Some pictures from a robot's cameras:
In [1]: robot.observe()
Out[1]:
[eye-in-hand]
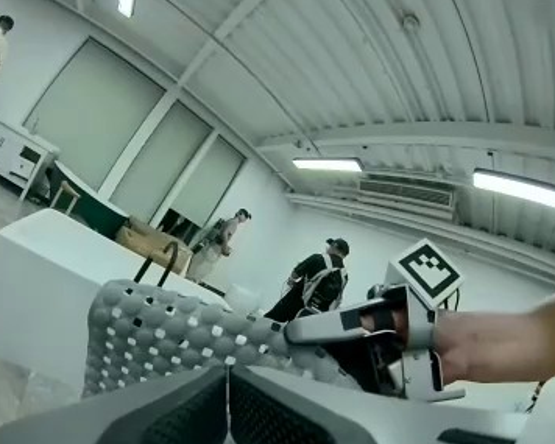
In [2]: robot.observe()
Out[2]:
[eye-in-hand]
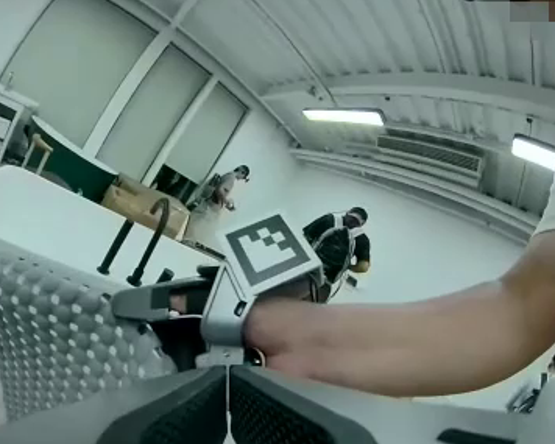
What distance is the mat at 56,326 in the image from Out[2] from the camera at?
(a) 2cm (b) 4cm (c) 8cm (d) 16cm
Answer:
(d) 16cm
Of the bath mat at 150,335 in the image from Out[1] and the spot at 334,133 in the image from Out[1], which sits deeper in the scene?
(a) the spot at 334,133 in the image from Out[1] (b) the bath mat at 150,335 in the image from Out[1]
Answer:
(a) the spot at 334,133 in the image from Out[1]
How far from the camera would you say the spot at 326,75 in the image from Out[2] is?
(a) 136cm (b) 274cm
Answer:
(b) 274cm
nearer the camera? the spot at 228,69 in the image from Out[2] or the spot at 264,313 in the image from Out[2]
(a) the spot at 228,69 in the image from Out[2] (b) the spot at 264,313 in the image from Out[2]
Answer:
(b) the spot at 264,313 in the image from Out[2]
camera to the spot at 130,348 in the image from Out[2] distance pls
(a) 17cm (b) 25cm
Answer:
(a) 17cm
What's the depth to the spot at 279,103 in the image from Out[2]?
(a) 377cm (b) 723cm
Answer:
(a) 377cm
